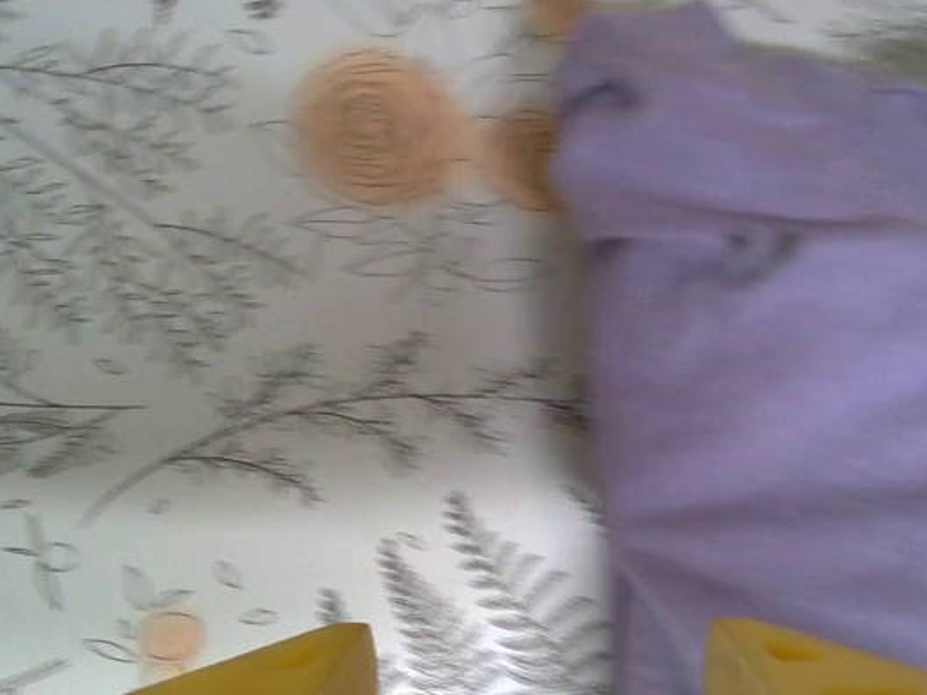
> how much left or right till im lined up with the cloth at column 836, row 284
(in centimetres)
Right: 6.2 centimetres.
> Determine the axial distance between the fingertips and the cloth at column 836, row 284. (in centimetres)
6.8 centimetres.
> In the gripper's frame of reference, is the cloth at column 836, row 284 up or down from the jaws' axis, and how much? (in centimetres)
Up: 3.2 centimetres.
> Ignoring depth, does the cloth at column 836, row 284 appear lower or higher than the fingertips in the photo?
Higher.
